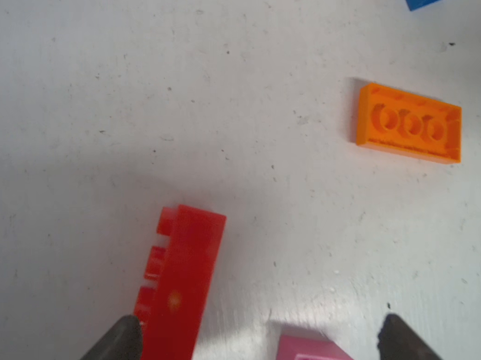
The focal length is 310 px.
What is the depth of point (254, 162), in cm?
15.9
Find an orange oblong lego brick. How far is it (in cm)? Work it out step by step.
Location: (407, 123)
Opposite edges: (404, 154), (417, 95)
Size in the image = √((417 - 404)² + (154 - 95)²) = 60 px
Actual size ≈ 3.3 cm
Depth = focal length × actual size / size in the image = 310 × 3.3 / 60 = 17.1 cm
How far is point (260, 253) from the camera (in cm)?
15.5
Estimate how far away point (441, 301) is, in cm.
18.0
